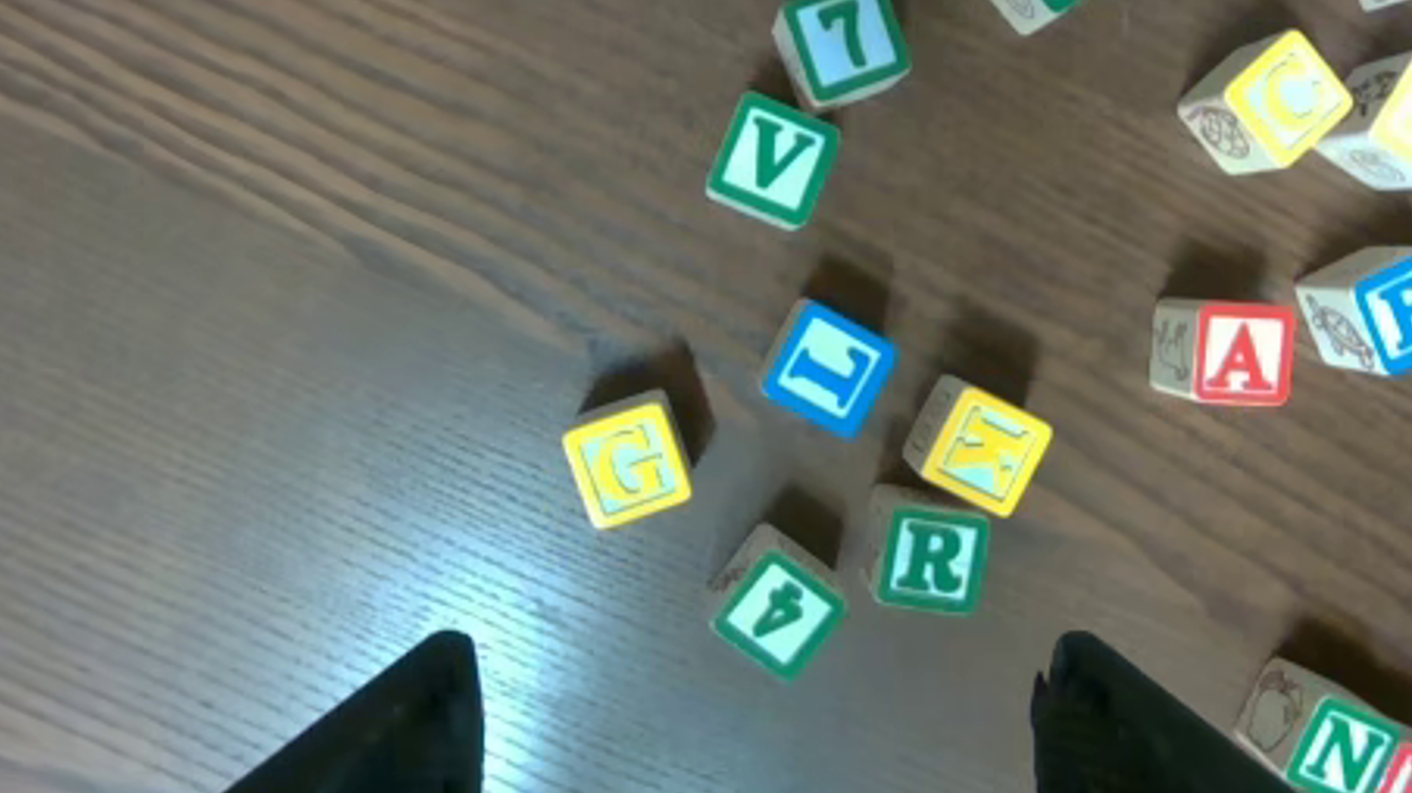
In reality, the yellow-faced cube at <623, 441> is 31 mm wide.
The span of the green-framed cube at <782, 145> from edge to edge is 30 mm.
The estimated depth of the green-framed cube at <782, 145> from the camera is 286 mm.
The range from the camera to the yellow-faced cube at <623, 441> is 290 mm.
